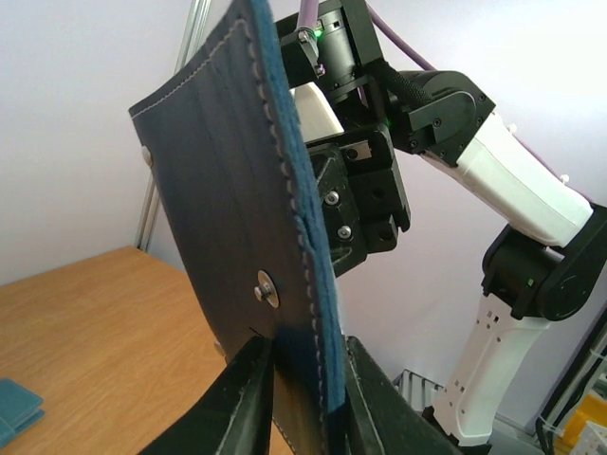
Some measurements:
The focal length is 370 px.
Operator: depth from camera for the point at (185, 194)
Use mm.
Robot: The depth is 111 millimetres.
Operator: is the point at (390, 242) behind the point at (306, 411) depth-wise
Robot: yes
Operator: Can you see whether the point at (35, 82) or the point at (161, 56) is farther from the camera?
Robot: The point at (161, 56) is farther.
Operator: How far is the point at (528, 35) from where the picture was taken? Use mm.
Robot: The camera is 644 millimetres from the point at (528, 35).
